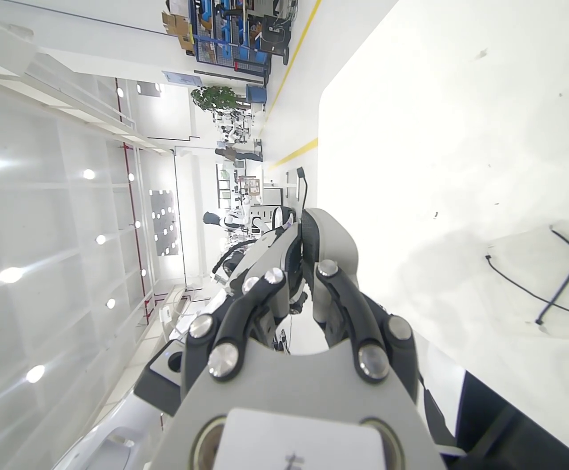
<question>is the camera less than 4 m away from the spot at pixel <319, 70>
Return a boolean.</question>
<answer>true</answer>
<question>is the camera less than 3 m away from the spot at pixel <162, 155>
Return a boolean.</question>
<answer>false</answer>
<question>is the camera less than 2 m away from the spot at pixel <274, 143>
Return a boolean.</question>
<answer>false</answer>
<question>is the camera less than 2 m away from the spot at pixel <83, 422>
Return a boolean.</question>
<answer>false</answer>
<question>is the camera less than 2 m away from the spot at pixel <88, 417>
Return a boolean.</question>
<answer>false</answer>
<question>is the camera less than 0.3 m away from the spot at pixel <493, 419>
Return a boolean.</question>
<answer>false</answer>
